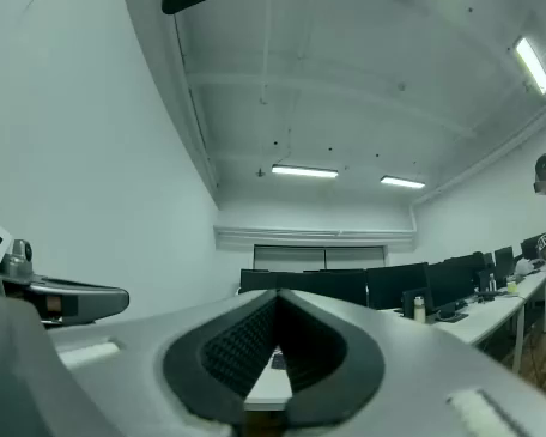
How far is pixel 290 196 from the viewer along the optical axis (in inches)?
173.67

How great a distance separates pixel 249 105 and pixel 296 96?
72.9cm

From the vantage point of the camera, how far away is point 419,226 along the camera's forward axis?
167.61 inches

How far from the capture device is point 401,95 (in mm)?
1972

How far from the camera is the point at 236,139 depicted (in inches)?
124.33

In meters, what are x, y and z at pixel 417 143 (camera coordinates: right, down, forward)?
(2.906, -1.463, 2.854)

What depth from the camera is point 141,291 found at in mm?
1193

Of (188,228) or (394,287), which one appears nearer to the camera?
(394,287)

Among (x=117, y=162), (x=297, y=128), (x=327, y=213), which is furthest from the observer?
(x=327, y=213)

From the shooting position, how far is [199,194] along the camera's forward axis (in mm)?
2682

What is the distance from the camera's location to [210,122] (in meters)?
2.772

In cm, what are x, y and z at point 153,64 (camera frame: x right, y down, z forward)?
(-126.3, -157.5, 129.7)

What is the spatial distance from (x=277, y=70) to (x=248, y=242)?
3459 mm

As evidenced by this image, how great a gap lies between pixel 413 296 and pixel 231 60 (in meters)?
3.098

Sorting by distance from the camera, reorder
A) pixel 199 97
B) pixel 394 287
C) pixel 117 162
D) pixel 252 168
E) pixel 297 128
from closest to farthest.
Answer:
pixel 117 162, pixel 394 287, pixel 199 97, pixel 297 128, pixel 252 168

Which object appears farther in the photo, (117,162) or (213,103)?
(213,103)

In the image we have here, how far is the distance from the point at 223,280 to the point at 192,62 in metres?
4.032

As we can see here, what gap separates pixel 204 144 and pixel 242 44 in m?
1.817

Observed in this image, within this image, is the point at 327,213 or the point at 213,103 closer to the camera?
the point at 213,103

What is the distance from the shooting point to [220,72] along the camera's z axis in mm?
1832

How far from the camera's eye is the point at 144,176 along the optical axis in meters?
1.217

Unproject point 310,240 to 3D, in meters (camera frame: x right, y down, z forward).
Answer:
(0.873, 0.509, 4.158)

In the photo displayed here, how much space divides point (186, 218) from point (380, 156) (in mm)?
3826
